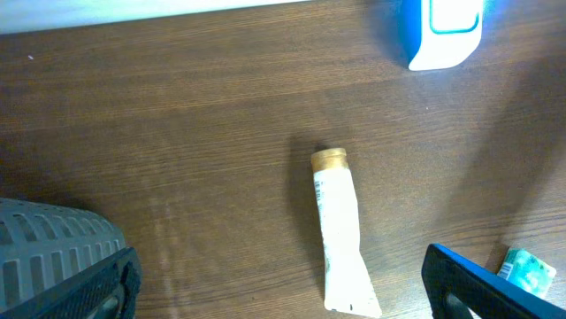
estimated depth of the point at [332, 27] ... 0.456 m
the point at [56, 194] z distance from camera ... 0.389 m
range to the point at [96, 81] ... 0.416 m
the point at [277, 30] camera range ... 0.449 m
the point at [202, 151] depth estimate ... 0.412 m
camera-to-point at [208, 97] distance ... 0.425 m
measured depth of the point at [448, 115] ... 0.447 m
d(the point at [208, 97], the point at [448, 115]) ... 0.372 m
